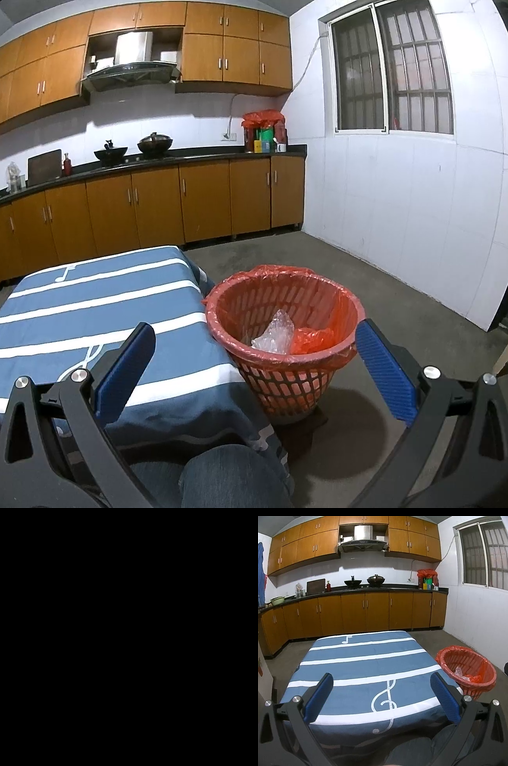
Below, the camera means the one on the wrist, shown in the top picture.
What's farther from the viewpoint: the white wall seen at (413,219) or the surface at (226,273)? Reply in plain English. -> When the white wall seen at (413,219) and the surface at (226,273) are compared by camera distance, the farther is the surface at (226,273).
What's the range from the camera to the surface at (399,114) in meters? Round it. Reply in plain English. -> The distance between the camera and the surface at (399,114) comes out to 1.3 metres.
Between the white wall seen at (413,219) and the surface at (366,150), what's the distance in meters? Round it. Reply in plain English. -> The 3D distance between the white wall seen at (413,219) and the surface at (366,150) comes to 0.6 metres.
